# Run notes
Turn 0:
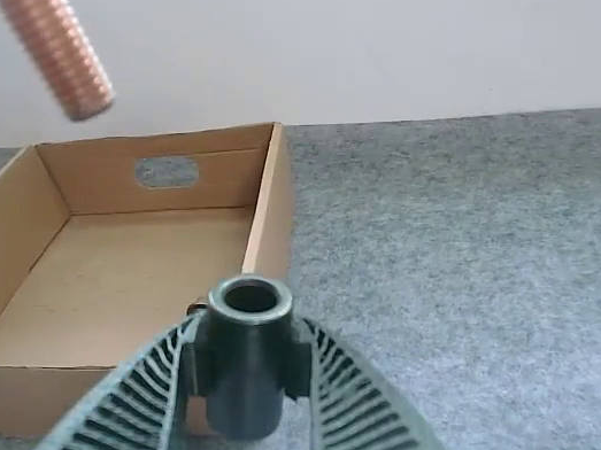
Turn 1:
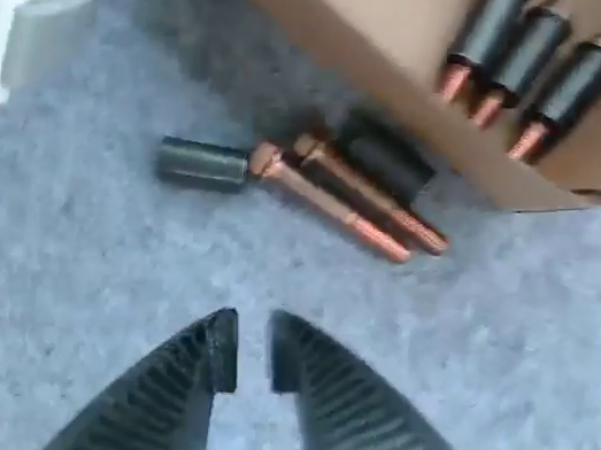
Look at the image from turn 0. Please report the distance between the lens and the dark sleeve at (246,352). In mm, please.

113 millimeters

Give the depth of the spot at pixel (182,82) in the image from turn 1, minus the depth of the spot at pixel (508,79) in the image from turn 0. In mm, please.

-182 millimeters

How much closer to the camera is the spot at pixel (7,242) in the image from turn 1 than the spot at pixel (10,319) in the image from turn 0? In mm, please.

106 millimeters

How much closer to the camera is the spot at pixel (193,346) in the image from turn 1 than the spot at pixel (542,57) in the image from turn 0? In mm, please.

284 millimeters

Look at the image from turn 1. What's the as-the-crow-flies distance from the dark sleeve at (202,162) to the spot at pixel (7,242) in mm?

90 millimeters

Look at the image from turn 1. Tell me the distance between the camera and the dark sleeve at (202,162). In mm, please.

212 millimeters

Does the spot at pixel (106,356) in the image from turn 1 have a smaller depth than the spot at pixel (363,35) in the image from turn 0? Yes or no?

Yes

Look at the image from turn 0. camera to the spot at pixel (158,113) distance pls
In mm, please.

465 millimeters

